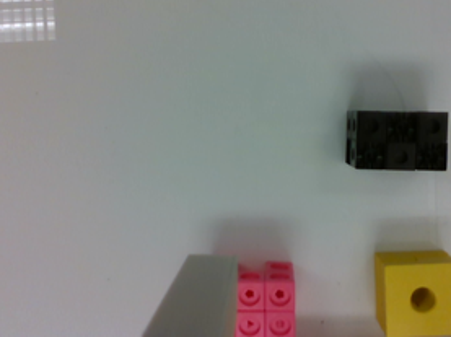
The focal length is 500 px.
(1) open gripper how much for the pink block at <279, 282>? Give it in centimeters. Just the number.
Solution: 1.8
